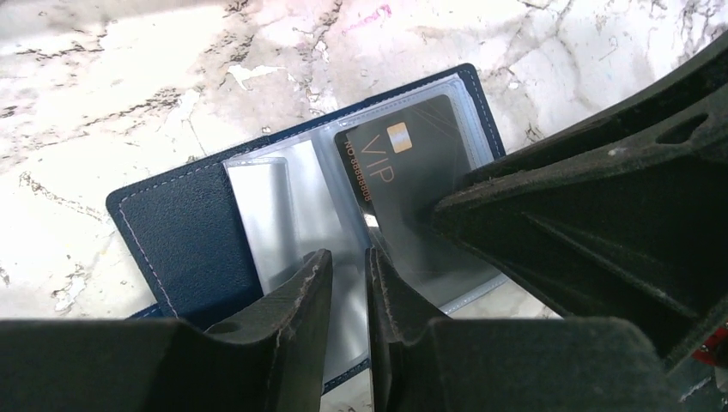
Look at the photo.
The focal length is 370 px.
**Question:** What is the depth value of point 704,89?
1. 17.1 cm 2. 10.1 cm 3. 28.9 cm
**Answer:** 2

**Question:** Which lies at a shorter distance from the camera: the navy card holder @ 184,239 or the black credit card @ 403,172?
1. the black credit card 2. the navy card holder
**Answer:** 2

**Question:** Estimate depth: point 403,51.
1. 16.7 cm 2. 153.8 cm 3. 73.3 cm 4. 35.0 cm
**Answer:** 1

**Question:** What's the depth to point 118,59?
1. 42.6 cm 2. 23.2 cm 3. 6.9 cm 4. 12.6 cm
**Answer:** 4

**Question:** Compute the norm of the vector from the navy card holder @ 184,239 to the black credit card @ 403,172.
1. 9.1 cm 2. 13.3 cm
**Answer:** 1

